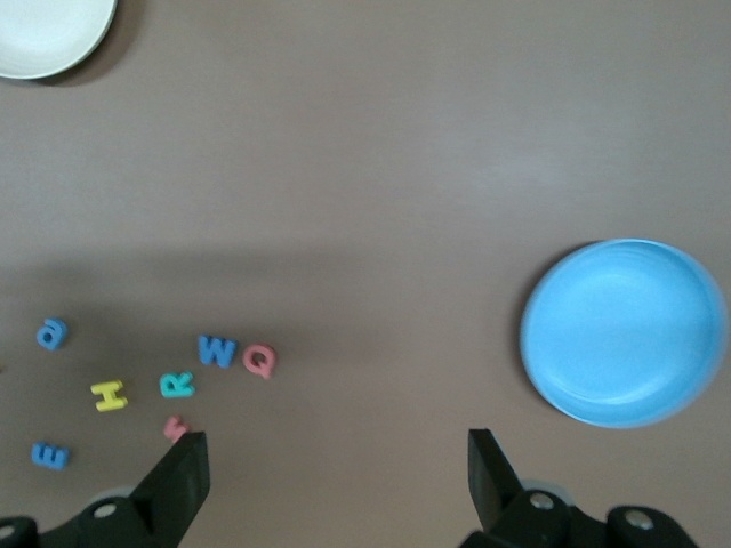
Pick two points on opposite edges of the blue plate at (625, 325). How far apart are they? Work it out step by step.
Physical size ≈ 19.8 cm
Edges: (624, 240), (624, 427)
Apparent size = 427 − 240 = 187 px
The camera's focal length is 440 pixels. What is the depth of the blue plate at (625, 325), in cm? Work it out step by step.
Distance from the camera = focal length × physical size / apparent size = 440 × 19.8 / 187 = 46.6 cm
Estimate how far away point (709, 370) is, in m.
0.449
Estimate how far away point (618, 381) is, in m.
0.475
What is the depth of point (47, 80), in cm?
45.1
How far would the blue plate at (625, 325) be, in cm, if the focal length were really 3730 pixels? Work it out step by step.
Distance from the camera = focal length × physical size / apparent size = 3730 × 19.8 / 187 = 394.9 cm
